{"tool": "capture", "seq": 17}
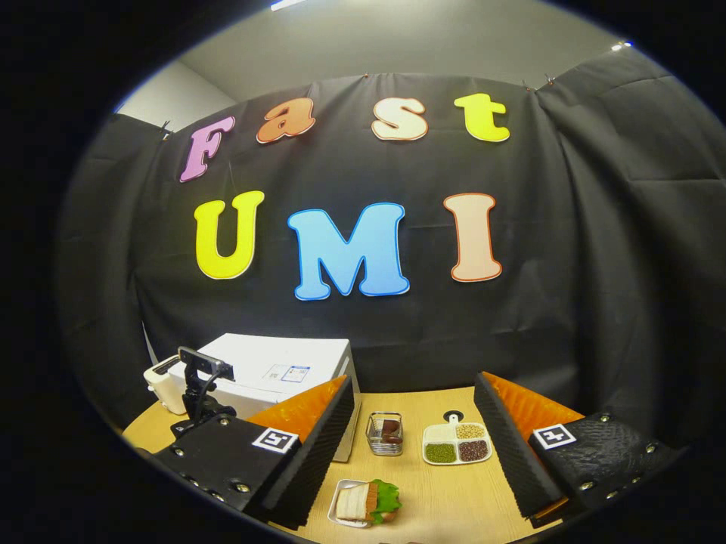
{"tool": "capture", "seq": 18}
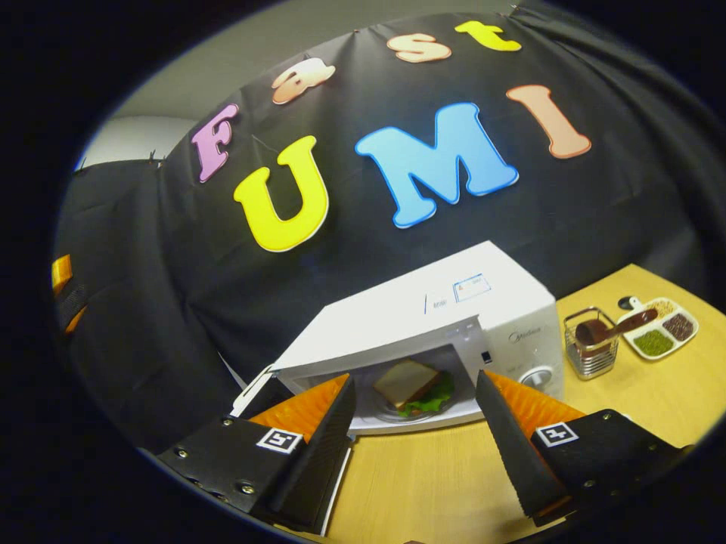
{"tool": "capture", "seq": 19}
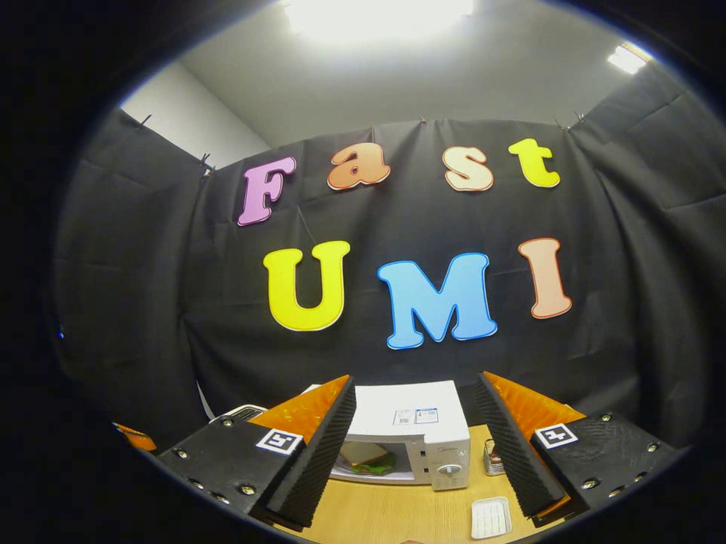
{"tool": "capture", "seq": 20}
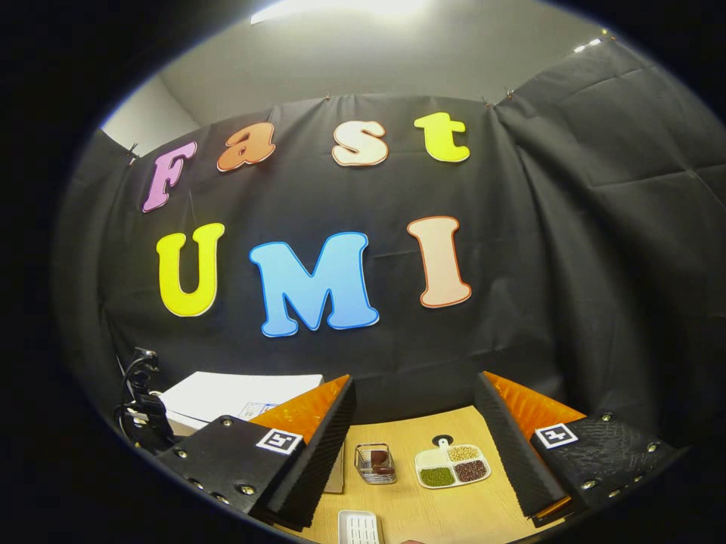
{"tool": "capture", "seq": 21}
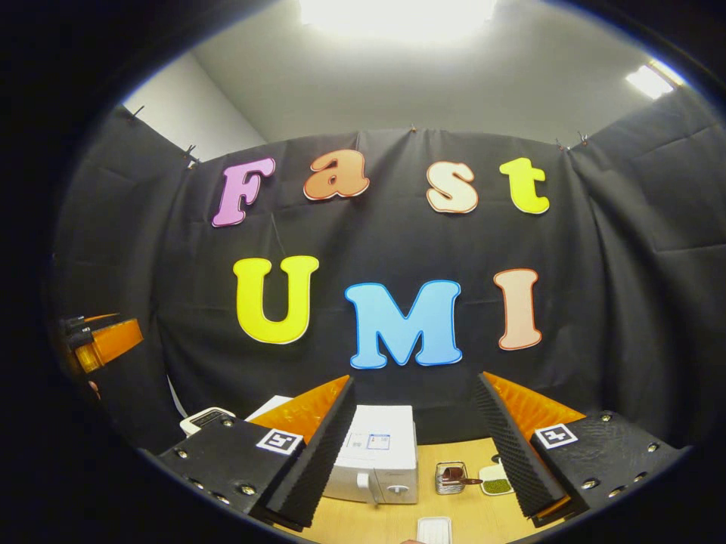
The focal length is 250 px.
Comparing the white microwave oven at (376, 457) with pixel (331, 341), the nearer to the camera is the white microwave oven at (376, 457).
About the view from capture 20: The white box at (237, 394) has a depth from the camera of 419 mm.
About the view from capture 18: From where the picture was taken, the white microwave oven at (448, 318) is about 253 mm away.
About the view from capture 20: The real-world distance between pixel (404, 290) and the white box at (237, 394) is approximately 546 mm.
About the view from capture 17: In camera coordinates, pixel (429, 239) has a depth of 683 mm.
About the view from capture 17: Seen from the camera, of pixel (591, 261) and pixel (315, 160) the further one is pixel (315, 160).
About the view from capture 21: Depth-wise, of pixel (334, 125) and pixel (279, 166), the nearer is pixel (279, 166).
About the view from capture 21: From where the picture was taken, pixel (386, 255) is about 736 mm away.
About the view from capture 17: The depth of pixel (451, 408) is 531 mm.
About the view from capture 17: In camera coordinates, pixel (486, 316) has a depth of 667 mm.
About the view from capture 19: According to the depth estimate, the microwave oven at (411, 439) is 330 mm from the camera.
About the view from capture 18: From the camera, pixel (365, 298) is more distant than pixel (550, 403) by 421 mm.
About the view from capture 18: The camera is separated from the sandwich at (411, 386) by 390 mm.
